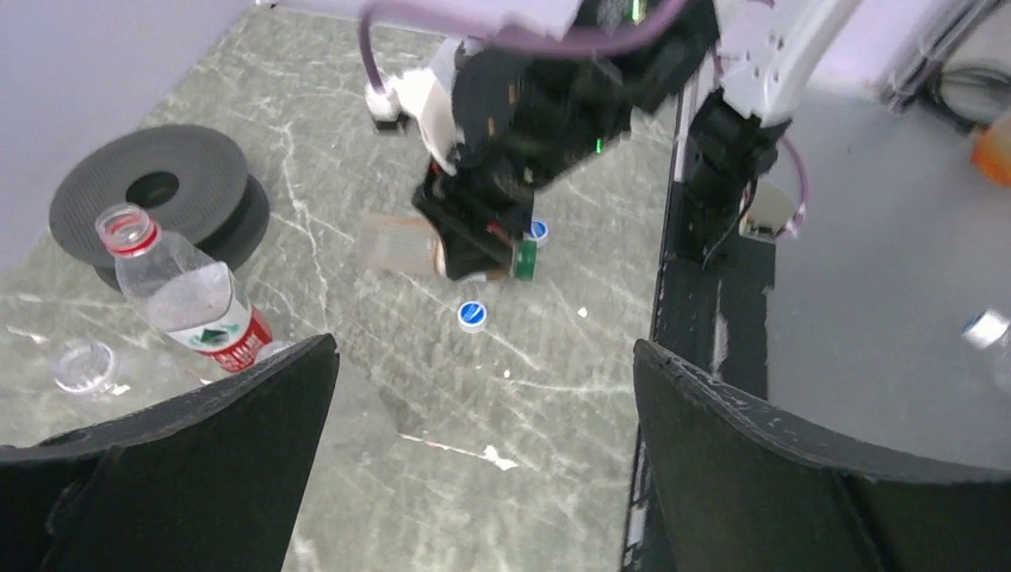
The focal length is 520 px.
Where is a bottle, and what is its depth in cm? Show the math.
Location: (180, 288)
Edges: (153, 325), (202, 252)
Size in pixels = √((202 − 153)² + (325 − 252)²) = 88 px
Real size ≈ 6.5 cm
Depth = focal length × real size ÷ size in pixels = 520 × 6.5 ÷ 88 = 38.4 cm
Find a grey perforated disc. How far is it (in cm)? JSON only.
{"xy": [169, 155], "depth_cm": 57.2}
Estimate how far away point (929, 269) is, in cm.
58.3
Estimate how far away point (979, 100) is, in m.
0.734
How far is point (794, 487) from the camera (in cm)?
6.7
